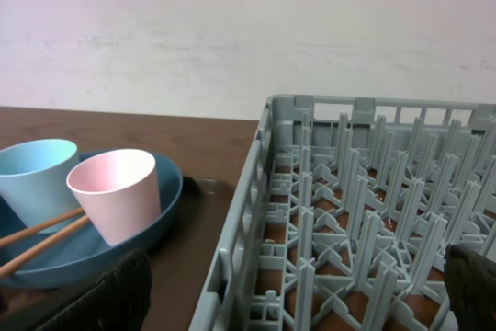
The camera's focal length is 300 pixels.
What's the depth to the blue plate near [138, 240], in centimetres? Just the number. 27.8
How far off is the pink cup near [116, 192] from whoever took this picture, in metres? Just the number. 0.254
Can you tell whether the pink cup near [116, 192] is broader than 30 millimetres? Yes.
